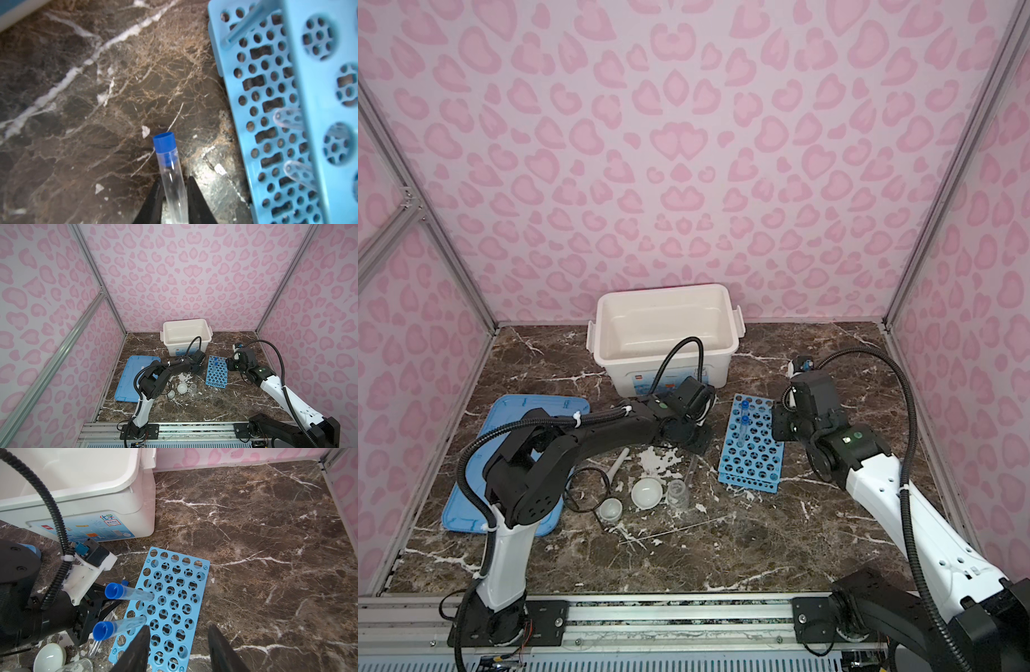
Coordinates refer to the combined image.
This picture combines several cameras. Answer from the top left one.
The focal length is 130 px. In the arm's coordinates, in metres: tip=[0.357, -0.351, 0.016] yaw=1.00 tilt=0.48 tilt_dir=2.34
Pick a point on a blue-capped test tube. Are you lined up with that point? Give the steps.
Blue-capped test tube: pixel (168, 165)
Where the gripper would land: (173, 184)
Gap right in the picture ≈ -0.004 m
Gap up in the picture ≈ 0.016 m
Picture right, in the arm's axes = (cos(yaw), sin(yaw)) = (cos(1.00), sin(1.00)) = (0.540, 0.841)
Picture up, in the arm's axes = (-sin(yaw), cos(yaw)) = (-0.841, 0.540)
Move = gap right × picture right + gap up × picture up = -0.004 × (0.540, 0.841) + 0.016 × (-0.841, 0.540) = (-0.016, 0.005) m
New position = tip + move = (0.357, -0.351) + (-0.016, 0.005) = (0.341, -0.346) m
Distance to move = √((-0.016)² + 0.005²) = 0.017 m
Lined up (within 0.02 m)? 0.017 < 0.02, so yes
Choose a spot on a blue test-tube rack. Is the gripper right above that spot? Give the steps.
Blue test-tube rack: pixel (271, 116)
Where the gripper would land: (173, 184)
Gap right in the picture ≈ 0.077 m
Gap up in the picture ≈ 0.047 m
Picture right, in the arm's axes = (cos(yaw), sin(yaw)) = (cos(1.00), sin(1.00)) = (0.540, 0.841)
Picture up, in the arm's axes = (-sin(yaw), cos(yaw)) = (-0.841, 0.540)
Move = gap right × picture right + gap up × picture up = 0.077 × (0.540, 0.841) + 0.047 × (-0.841, 0.540) = (0.002, 0.090) m
New position = tip + move = (0.357, -0.351) + (0.002, 0.090) = (0.359, -0.261) m
Distance to move = √(0.002² + 0.090²) = 0.090 m
Lined up (within 0.02 m)? 0.090 ≥ 0.02, so no
